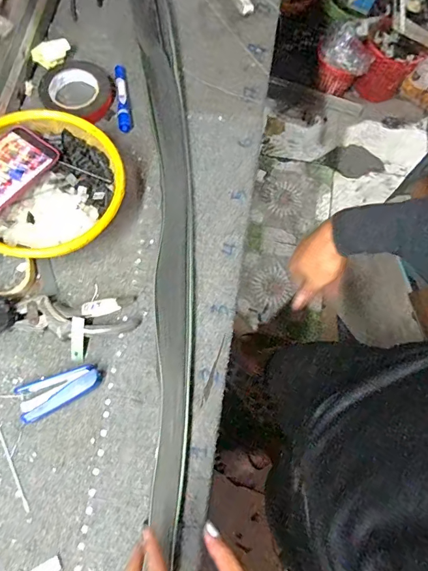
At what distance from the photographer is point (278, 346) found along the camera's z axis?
1496 millimetres

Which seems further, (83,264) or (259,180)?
(259,180)

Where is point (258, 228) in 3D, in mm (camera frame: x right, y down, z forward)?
(184, -242, 1692)

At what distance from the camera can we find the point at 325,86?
184.0 cm

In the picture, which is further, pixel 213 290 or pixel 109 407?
pixel 213 290

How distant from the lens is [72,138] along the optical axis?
60.8 centimetres

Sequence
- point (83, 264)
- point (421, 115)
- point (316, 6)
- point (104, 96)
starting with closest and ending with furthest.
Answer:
point (83, 264) < point (104, 96) < point (316, 6) < point (421, 115)

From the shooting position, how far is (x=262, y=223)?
1.702 meters

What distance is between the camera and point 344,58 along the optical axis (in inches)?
67.17

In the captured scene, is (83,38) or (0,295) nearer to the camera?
(0,295)

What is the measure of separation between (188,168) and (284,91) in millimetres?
1395

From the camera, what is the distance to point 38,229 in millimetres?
566

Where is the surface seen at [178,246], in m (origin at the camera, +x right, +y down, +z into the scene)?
(-0.056, -0.060, 0.618)

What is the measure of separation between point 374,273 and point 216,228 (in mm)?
649

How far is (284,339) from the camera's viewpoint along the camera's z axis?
5.035ft

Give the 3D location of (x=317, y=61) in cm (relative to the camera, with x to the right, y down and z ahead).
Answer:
(44.6, -97.5, 176.8)

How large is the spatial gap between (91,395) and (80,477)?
0.345 ft

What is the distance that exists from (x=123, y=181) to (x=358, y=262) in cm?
78.3

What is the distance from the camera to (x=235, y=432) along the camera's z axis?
138.0 centimetres

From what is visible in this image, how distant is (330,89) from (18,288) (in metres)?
1.758

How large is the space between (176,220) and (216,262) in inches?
3.71

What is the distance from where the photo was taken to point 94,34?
728 mm

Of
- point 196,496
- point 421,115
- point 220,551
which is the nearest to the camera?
point 220,551
